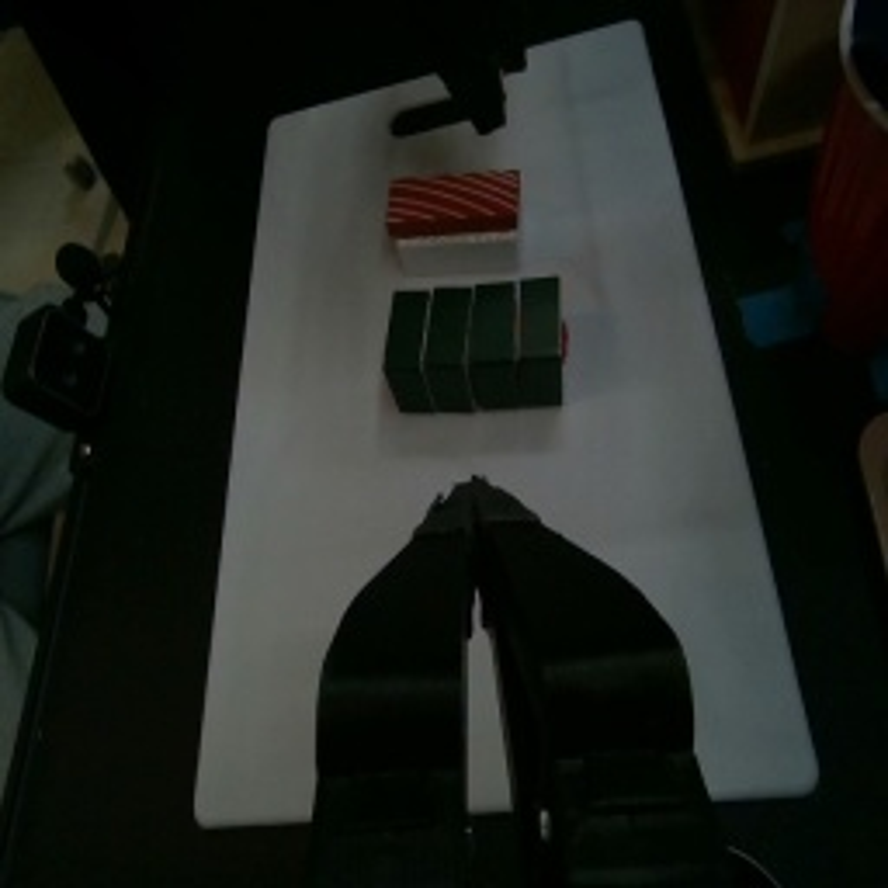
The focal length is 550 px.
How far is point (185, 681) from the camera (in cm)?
28.0
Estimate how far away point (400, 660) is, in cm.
7.4
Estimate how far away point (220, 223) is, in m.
0.40
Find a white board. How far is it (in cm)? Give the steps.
Position in the image: (643, 466)
Endpoints: (228, 522), (731, 404)
Size in pixels = sqrt((731 - 228)**2 + (522 - 404)**2) = 517 px
True size ~ 27.4 cm
Distance from the camera = focal length * true size / size in pixels = 550 * 27.4 / 517 = 29.1 cm
